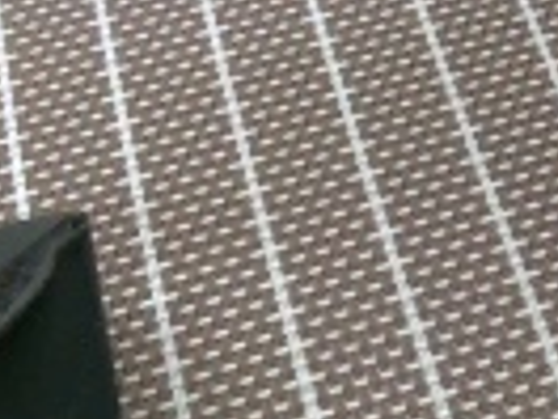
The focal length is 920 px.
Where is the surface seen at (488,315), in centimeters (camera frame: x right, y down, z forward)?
(2.2, 1.1, 9.7)

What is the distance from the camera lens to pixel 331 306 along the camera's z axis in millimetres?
101

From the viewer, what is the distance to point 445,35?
0.114 meters

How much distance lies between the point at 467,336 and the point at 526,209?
0.054 feet

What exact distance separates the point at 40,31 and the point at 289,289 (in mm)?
49

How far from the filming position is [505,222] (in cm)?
10.1

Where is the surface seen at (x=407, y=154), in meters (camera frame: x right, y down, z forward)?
(0.015, -0.006, 0.108)

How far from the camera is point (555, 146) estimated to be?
0.342 ft

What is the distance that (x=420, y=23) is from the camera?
116 mm

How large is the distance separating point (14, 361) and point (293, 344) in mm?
33

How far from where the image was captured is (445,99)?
0.110 metres

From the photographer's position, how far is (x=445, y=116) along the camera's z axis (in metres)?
0.109

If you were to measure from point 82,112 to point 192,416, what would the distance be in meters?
0.041

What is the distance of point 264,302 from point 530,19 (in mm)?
48

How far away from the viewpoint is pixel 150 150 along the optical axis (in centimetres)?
11.5

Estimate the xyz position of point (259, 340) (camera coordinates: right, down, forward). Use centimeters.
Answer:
(-0.2, 1.4, 10.1)

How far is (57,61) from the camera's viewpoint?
0.405 feet

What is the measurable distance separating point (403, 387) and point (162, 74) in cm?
5.0
